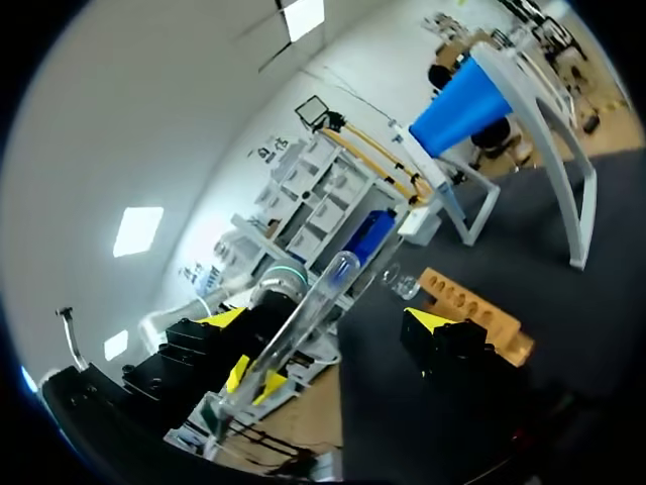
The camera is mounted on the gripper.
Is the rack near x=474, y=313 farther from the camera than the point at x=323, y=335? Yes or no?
no
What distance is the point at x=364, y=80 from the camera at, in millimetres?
That's 2272 millimetres.
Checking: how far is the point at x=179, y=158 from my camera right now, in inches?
Maybe 66.2 inches.
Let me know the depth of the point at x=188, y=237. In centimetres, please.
The camera is 254.1 centimetres from the point at x=188, y=237.
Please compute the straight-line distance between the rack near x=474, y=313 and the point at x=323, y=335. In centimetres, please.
Somewhere around 212.8 centimetres.
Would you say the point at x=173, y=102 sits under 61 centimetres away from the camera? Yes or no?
no
